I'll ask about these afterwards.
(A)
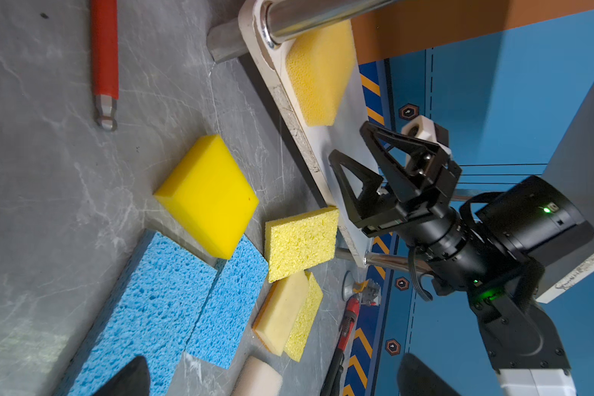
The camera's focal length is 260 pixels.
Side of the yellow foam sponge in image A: left.
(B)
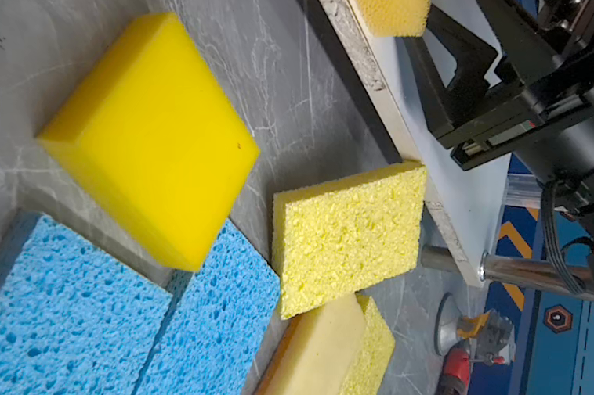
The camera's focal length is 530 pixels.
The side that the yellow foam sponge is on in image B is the left.
